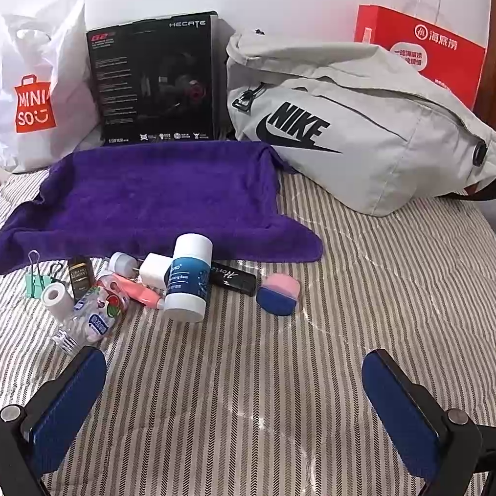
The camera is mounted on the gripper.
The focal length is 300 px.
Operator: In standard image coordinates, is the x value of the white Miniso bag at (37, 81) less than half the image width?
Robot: yes
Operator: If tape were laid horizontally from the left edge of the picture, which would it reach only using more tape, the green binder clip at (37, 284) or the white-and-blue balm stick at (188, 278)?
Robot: the white-and-blue balm stick
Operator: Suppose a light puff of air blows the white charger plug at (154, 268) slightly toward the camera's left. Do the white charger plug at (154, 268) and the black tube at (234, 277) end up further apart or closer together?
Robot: further apart
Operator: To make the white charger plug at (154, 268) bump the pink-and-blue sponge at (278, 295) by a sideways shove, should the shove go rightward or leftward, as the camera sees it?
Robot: rightward
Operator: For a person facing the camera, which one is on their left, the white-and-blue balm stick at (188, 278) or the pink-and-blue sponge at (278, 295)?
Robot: the pink-and-blue sponge
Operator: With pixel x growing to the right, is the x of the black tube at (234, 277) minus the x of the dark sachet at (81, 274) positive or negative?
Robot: positive
